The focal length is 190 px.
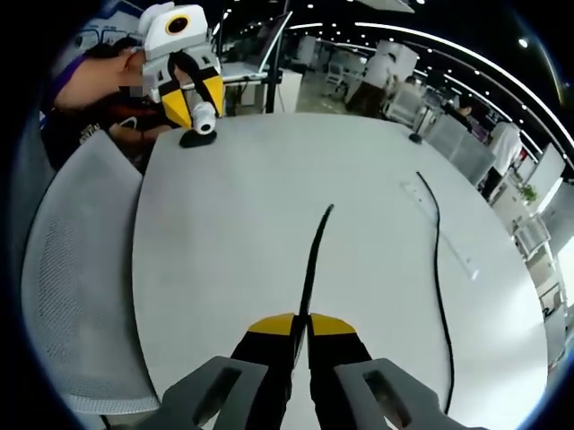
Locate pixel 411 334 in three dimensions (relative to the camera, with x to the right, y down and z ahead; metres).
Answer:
(0.166, 0.159, 0.199)

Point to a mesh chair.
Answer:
(76,270)

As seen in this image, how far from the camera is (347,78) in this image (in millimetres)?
3441

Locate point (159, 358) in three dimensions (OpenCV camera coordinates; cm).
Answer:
(-15.9, 16.0, 13.6)

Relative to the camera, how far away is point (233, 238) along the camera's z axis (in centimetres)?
26.1

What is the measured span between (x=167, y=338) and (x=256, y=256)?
165 mm

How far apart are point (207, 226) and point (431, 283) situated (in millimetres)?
384

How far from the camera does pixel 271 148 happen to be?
0.429m

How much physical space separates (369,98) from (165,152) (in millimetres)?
3661

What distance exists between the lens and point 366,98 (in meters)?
2.841

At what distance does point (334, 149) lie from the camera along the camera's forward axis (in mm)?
475

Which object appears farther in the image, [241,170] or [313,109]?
[313,109]

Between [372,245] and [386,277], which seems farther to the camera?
[372,245]

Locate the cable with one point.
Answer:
(314,255)

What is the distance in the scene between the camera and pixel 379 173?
439 mm

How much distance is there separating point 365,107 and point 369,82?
520 mm

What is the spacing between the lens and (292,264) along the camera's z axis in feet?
0.822

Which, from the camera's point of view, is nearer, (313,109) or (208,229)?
(208,229)

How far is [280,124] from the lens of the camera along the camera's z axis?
531mm
